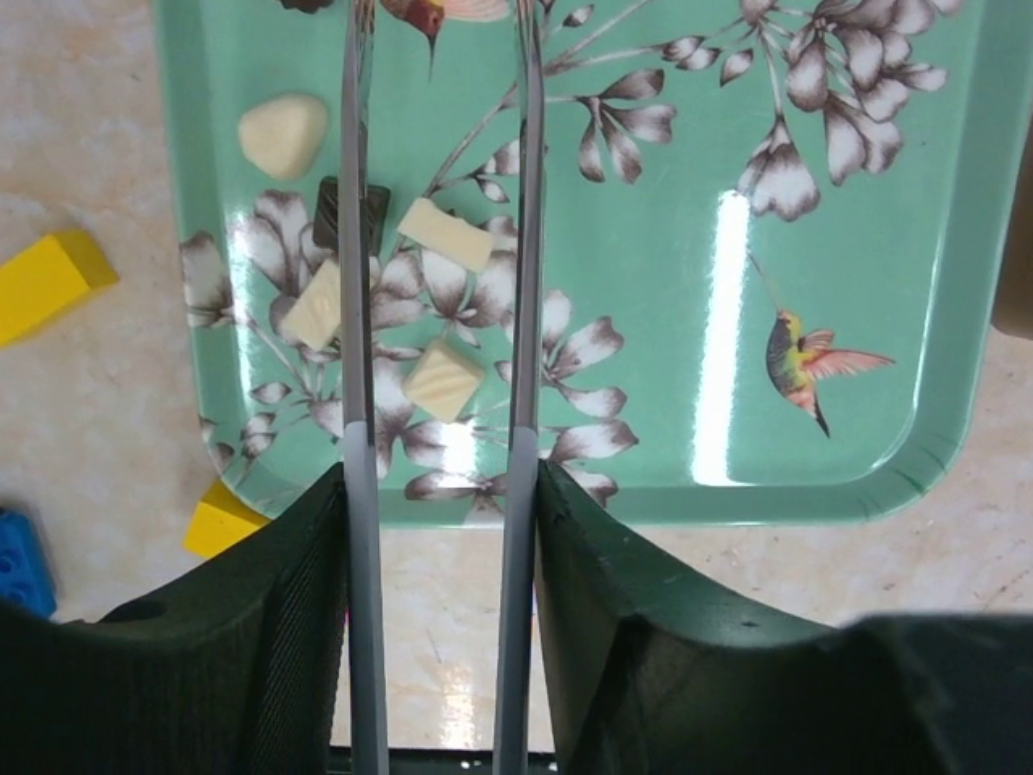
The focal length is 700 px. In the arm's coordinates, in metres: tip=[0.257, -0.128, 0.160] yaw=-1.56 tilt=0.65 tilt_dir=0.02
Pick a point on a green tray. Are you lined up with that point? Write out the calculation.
Green tray: at (730, 170)
Going straight down, the gripper lands at: (447, 366)
Error right in the picture: about 0.108 m
Error up in the picture: about 0.074 m
Picture right, in the arm's axes = (cos(yaw), sin(yaw)) = (cos(-1.56), sin(-1.56)) = (0.011, -1.000)
Picture up, in the arm's axes = (-sin(yaw), cos(yaw)) = (1.000, 0.011)
Move = error right * picture right + error up * picture up = 0.108 * (0.011, -1.000) + 0.074 * (1.000, 0.011) = (0.075, -0.107) m
Goal = tip + move = (0.257, -0.128) + (0.075, -0.107) = (0.332, -0.235) m
Length of the move = sqrt(0.075^2 + (-0.107)^2) = 0.131 m
Lined up (within 0.02 m)? 0.131 >= 0.02, so no
